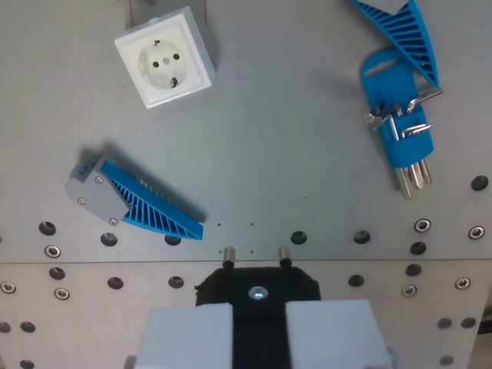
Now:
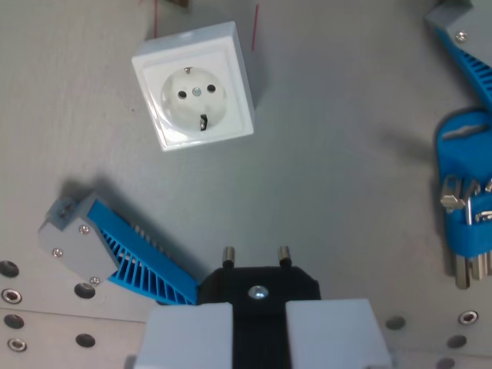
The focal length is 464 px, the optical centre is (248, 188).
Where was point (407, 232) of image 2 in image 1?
[354, 157]
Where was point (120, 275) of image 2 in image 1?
[132, 216]
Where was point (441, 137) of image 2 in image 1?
[364, 74]
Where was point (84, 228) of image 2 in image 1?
[99, 179]
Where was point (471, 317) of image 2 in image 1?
[425, 224]
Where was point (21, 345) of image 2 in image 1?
[65, 294]
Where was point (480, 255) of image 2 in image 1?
[413, 165]
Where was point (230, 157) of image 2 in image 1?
[203, 113]
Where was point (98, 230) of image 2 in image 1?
[109, 180]
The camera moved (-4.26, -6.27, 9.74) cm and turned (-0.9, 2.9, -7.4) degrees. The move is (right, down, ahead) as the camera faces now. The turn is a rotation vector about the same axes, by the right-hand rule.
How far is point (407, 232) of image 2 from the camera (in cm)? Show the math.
Same point in image 1: (354, 157)
Lens distortion: small
Without the rotation = (354, 157) rotated by (0.9, -2.9, 7.4) degrees = (333, 162)
Disparity in x = 333 − 407 = -74 px
Pixels from centre = 333 − 248 = 85 px
Depth = (focal length × move right − pixels from centre × move ahead) ÷ disparity = (464 × (-4.26) − 85 × 9.74) ÷ (-74) = (-1976.64 − 827.9) ÷ (-74) = -2804.54 ÷ (-74) = 37.9 cm
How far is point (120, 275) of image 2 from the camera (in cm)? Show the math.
Same point in image 1: (132, 216)
Lens distortion: small
Without the rotation = (132, 216) rotated by (0.9, -2.9, 7.4) degrees = (105, 192)
Disparity in y = 192 − 275 = -83 px
Pixels from centre = 192 − 188 = 4 px
Depth = (focal length × move down − pixels from centre × move ahead) ÷ disparity = (464 × (-6.27) − 4 × 9.74) ÷ (-83) = (-2909.28 − 38.96) ÷ (-83) = -2948.24 ÷ (-83) = 35.5 cm
